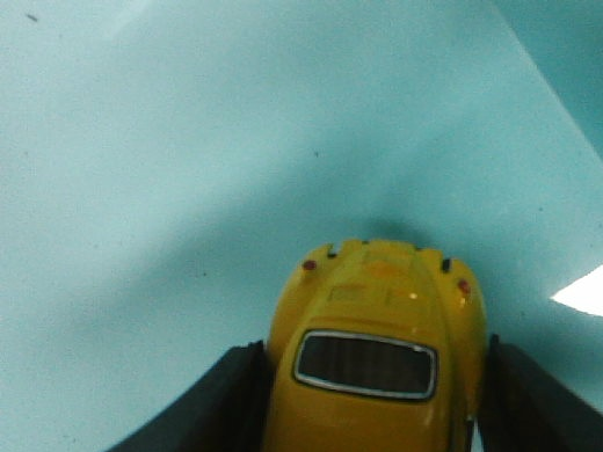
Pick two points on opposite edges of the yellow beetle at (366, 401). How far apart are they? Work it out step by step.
Real span ≈ 4.1 cm
Endpoints: (272, 394), (475, 411)
Apparent span = √((475 − 272)² + (411 − 394)²) = 204 px
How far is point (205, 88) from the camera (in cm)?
16.3
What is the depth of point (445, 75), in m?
0.15
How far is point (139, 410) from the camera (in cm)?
17.5
